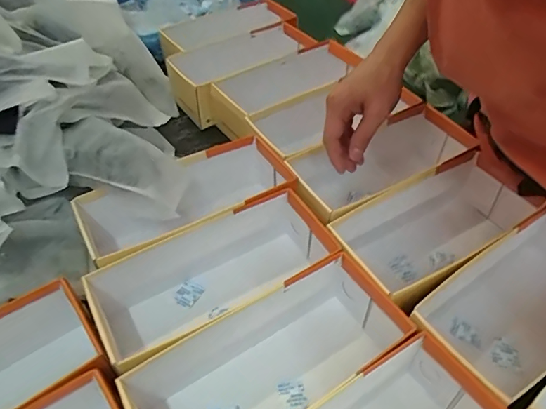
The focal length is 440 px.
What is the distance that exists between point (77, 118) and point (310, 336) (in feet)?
1.405

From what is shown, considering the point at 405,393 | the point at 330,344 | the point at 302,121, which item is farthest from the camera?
the point at 302,121

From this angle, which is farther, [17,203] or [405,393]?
[17,203]

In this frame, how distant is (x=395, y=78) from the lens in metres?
0.486

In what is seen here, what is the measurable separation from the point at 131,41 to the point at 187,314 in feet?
1.723

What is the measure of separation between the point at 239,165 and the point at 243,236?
0.480 ft

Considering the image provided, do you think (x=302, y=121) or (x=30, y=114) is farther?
(x=302, y=121)

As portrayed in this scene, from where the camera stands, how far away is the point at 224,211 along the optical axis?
0.558m

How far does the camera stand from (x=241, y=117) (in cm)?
80.2

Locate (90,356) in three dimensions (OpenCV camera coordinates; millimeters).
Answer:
(-238, 198, 573)

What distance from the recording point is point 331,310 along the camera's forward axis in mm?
557

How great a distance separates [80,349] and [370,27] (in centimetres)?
242.9

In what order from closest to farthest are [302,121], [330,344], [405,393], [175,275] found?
[405,393] → [330,344] → [175,275] → [302,121]

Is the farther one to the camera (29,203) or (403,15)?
(29,203)

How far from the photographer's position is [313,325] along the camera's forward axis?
546mm

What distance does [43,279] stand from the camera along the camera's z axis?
548mm

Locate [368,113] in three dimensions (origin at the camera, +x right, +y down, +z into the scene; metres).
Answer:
(0.108, -0.103, 0.494)

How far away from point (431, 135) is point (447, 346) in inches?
15.96

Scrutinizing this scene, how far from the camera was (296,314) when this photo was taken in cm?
55.0

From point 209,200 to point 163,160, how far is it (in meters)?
0.115

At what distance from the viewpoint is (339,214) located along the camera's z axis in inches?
21.96

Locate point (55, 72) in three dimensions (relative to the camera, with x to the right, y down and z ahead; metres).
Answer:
(-0.302, -0.183, 0.609)

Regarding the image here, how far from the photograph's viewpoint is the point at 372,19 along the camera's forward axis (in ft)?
8.320
